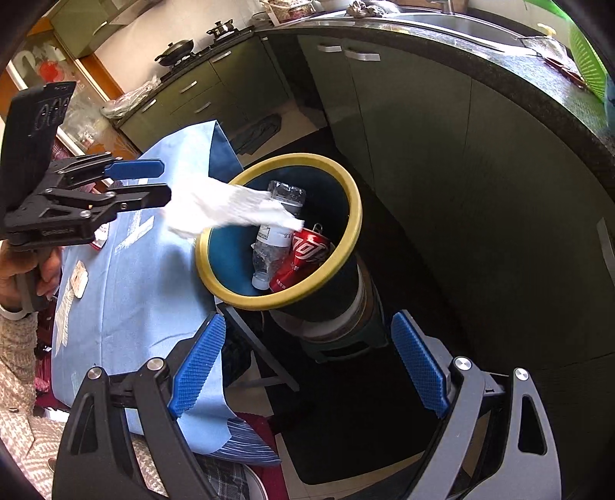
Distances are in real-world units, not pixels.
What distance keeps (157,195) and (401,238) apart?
0.87 m

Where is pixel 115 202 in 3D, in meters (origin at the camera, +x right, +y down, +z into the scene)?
(-0.131, -0.036, 0.123)

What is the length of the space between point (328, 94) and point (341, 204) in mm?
729

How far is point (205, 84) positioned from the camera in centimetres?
130.1

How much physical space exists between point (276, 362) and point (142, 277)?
0.55m

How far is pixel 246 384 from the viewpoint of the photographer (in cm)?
83.6

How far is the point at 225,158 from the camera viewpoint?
572 mm

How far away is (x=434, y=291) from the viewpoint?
29.08 inches

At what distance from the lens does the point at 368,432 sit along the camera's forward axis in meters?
0.62

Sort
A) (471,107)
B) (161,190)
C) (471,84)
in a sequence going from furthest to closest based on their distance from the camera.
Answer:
1. (471,107)
2. (471,84)
3. (161,190)

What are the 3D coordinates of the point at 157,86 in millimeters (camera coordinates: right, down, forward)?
(-1134, -1282, 1211)

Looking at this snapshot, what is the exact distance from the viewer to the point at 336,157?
120.6 centimetres

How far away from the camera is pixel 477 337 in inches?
21.20

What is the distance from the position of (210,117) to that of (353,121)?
1370mm

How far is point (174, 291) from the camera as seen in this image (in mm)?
263

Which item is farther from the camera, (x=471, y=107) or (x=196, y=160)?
(x=196, y=160)

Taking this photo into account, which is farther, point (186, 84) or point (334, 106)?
point (186, 84)
